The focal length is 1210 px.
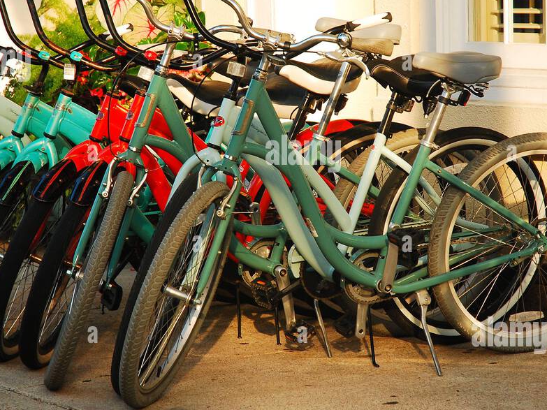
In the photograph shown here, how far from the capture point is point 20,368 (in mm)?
4825

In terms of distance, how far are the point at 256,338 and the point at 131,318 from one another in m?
1.35

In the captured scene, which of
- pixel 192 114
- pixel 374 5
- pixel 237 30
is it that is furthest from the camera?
pixel 374 5

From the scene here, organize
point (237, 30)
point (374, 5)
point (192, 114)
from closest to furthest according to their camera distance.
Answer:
point (237, 30)
point (192, 114)
point (374, 5)

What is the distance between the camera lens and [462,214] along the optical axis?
508 cm

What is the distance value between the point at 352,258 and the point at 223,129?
0.78 metres

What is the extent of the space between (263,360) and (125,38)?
4.98 ft

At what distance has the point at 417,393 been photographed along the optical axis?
4.35 meters

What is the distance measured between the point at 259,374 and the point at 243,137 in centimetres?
102

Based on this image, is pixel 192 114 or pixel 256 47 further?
pixel 192 114

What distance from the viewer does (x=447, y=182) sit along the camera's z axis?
16.3ft

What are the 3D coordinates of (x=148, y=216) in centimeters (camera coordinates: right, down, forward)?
(-51, 5, 500)

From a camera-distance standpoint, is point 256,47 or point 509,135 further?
point 509,135

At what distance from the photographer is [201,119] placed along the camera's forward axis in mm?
5235

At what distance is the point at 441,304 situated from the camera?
4683 mm

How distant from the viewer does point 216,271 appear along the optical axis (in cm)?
417

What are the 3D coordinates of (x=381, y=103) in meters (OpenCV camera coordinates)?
(0.54, -0.51, 6.06)

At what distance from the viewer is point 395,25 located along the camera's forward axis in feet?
15.0

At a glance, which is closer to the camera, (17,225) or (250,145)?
(250,145)

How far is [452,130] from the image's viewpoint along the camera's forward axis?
4987 millimetres

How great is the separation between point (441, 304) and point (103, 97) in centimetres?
166

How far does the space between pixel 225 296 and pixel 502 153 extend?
154cm

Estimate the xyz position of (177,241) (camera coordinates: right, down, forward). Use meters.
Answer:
(-0.31, 0.12, 3.95)
